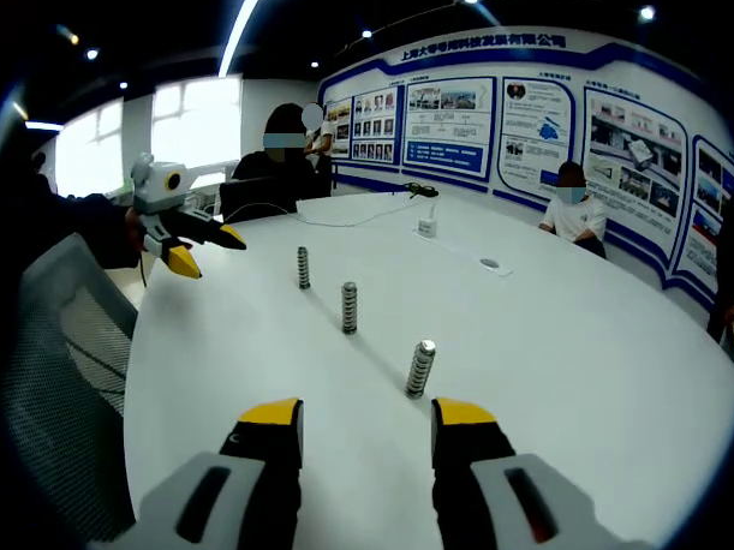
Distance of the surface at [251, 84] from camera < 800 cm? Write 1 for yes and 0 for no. 1
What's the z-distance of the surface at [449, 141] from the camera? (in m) About 2.204 m
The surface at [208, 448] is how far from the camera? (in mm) About 128 mm
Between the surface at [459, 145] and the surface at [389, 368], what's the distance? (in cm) About 250.3 cm
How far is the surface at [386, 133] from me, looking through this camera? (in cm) About 289.5 cm
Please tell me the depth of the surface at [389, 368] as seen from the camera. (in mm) About 224 mm
